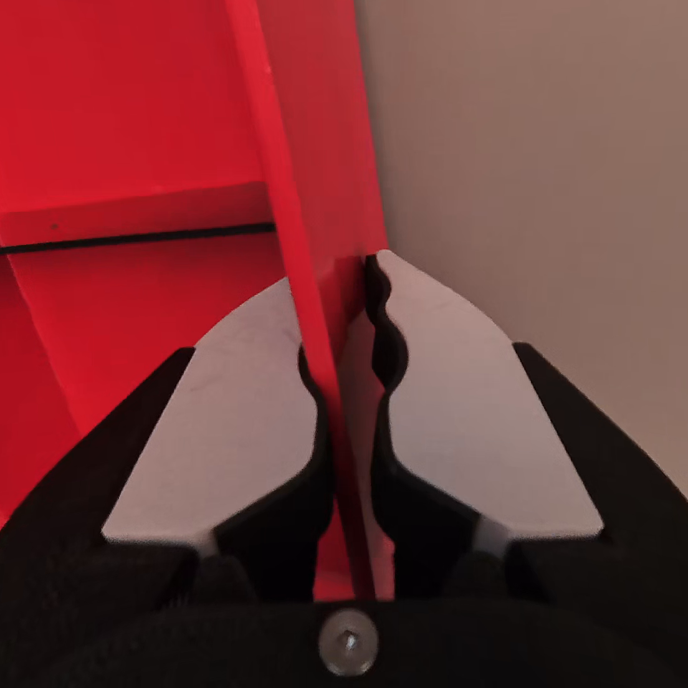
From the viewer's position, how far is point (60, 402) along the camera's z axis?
252 mm

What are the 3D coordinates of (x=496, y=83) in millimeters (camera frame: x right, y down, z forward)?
(48, -82, 148)

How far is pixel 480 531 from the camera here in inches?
2.64

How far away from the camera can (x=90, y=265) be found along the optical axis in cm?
20.9

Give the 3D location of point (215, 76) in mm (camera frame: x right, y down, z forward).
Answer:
(-42, -89, 157)

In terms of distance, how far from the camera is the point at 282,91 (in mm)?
76

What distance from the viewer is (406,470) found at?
2.90 inches

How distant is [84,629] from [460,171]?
15.4 cm

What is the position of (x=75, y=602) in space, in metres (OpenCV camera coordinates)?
(-0.030, 0.029, 0.062)

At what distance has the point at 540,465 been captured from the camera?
2.92 inches

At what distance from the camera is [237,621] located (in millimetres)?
56

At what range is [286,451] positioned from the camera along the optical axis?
7.7cm

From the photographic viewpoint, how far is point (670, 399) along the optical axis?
0.180m
